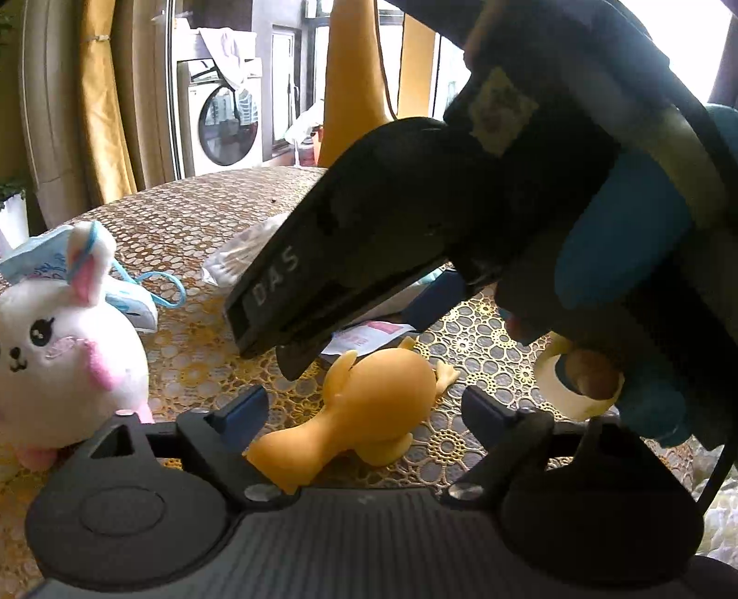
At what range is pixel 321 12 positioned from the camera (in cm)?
193.8

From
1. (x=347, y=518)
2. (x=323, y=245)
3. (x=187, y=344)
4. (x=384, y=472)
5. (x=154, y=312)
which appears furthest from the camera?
(x=187, y=344)

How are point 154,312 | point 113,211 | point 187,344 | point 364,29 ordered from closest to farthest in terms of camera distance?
1. point 154,312
2. point 187,344
3. point 113,211
4. point 364,29

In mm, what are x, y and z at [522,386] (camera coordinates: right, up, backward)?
(93, -52, -192)

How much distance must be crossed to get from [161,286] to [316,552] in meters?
0.267

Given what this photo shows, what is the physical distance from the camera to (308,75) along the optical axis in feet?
7.396

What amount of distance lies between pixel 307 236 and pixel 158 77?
5.121 feet

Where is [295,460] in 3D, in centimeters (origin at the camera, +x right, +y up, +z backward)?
(-2.9, -6.3, -12.4)

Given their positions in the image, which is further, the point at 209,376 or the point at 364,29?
the point at 364,29

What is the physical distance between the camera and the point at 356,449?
144 millimetres

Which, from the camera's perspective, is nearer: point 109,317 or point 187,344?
point 109,317

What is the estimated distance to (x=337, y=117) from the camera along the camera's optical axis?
2.401 ft

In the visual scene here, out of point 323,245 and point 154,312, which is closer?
point 323,245

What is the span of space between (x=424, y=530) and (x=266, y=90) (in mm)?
2388

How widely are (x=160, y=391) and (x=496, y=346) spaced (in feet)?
0.696

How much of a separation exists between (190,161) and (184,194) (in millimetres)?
1296

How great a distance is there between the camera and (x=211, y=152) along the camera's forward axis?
155.6 centimetres

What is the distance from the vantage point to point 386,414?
0.144 m

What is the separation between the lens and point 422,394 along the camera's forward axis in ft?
0.505

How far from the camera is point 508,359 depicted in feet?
0.691

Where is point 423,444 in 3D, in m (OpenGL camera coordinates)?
(0.027, -0.071, -0.158)

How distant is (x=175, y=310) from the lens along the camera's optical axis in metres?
0.228

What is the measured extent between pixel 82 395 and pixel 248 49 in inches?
84.07
